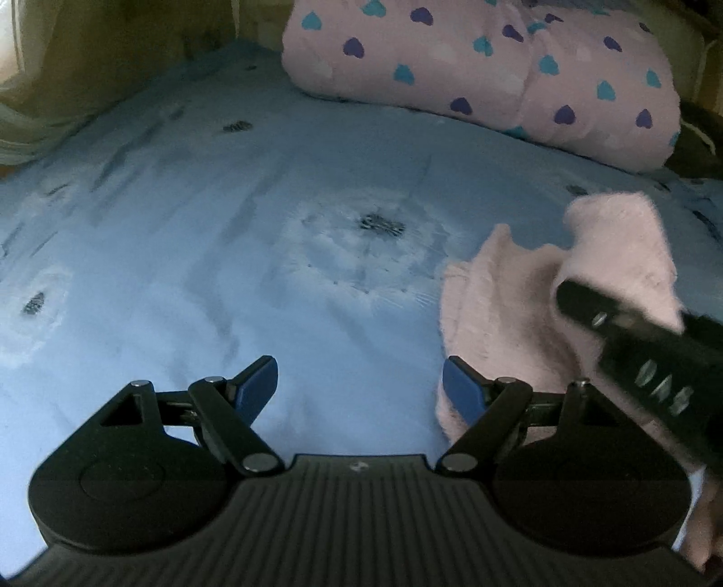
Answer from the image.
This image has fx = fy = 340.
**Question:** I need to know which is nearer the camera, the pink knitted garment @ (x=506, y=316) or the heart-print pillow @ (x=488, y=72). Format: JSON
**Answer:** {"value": "pink knitted garment"}

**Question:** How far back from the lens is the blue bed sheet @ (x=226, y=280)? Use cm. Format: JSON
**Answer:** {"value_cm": 27.9}

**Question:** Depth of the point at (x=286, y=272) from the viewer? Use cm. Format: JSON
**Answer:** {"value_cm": 28.8}

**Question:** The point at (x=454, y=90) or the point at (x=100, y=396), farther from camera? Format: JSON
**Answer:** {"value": "point at (x=454, y=90)"}

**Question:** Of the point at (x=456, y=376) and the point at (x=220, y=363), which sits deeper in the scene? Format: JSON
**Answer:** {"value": "point at (x=220, y=363)"}

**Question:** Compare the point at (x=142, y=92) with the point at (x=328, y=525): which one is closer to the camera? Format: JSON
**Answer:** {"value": "point at (x=328, y=525)"}

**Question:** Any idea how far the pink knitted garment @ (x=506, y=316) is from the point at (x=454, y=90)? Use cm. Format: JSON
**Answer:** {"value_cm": 48.0}

